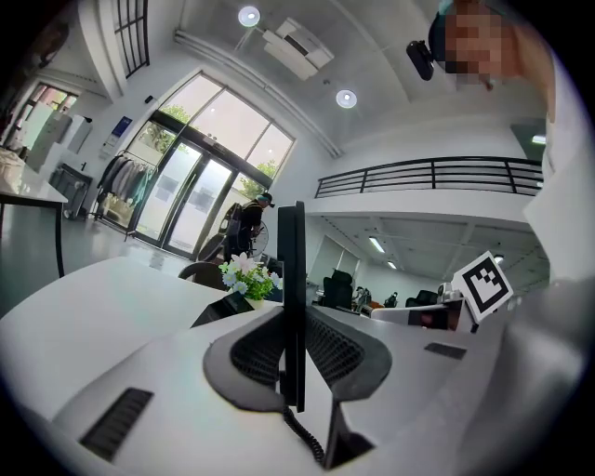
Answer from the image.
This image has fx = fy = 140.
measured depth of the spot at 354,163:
3.50 m.
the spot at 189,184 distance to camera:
2.55 m.
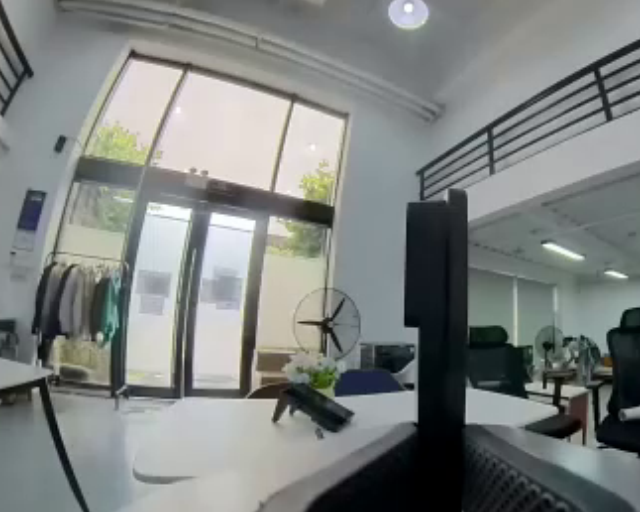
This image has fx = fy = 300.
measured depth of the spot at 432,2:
3.52 m.
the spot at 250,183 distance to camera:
4.31 m.
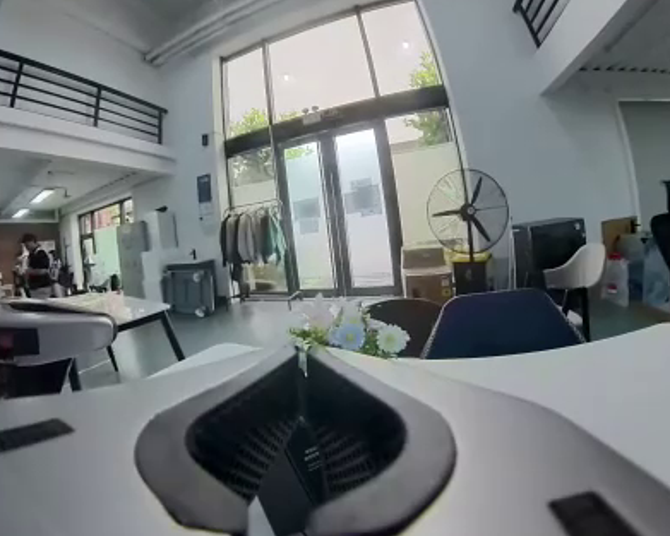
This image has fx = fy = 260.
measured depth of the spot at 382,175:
3.27 m.
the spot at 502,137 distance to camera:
2.55 m.
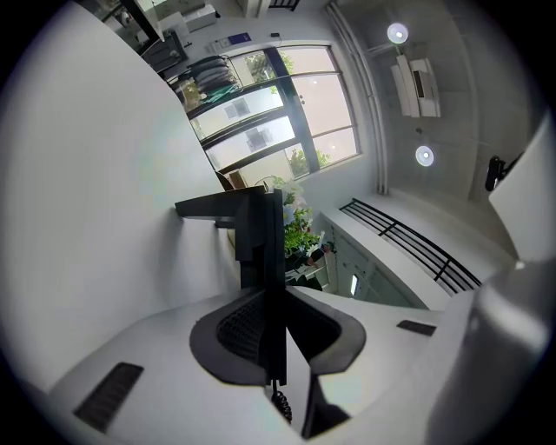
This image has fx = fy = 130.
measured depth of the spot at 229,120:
2.44 m.
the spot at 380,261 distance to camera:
1.98 m.
